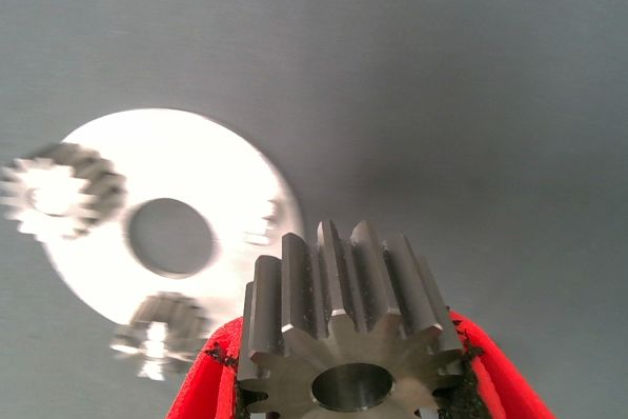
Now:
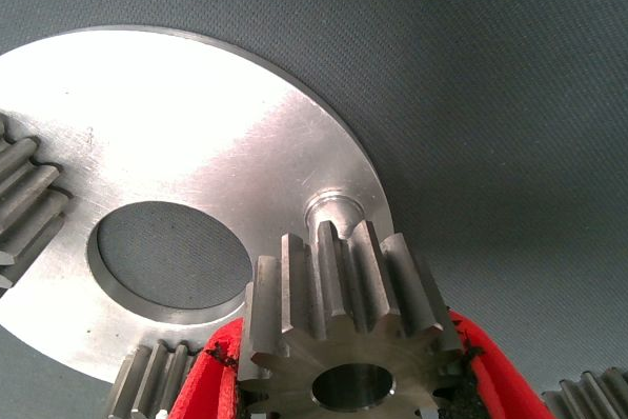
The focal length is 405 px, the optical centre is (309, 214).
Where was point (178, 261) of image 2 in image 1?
[176, 239]
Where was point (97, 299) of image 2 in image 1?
[125, 260]
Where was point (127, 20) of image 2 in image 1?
[158, 103]
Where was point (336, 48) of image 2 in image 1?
[262, 119]
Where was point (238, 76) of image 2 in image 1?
[211, 131]
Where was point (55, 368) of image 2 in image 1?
[89, 318]
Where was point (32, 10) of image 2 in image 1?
[113, 98]
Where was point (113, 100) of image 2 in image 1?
[148, 142]
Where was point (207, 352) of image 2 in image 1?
on the gripper
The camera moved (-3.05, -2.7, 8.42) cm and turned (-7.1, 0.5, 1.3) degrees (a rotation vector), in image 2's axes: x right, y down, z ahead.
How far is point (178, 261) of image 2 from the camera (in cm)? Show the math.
Same point in image 1: (176, 239)
Lens distortion: small
Without the rotation = (176, 239) rotated by (7.1, -0.5, -1.3) degrees = (172, 192)
Parallax in y = 192 - 261 = -69 px
Pixels from centre = 192 - 214 = -22 px
Depth = (focal length * move down - pixels from centre * move ahead) / parallax = (405 * (-2.7) - (-22) * 8.42) / (-69) = (-1093.5 - (-185.24)) / (-69) = -908.26 / (-69) = 13.2 cm
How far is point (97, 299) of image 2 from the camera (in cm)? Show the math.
Same point in image 1: (125, 260)
Lens distortion: small
Without the rotation = (125, 260) rotated by (7.1, -0.5, -1.3) degrees = (123, 214)
Parallax in y = 214 - 299 = -85 px
Pixels from centre = 214 - 214 = 0 px
Depth = (focal length * move down - pixels from centre * move ahead) / parallax = (405 * (-2.7) - 0 * 8.42) / (-85) = (-1093.5 - 0) / (-85) = -1093.5 / (-85) = 12.9 cm
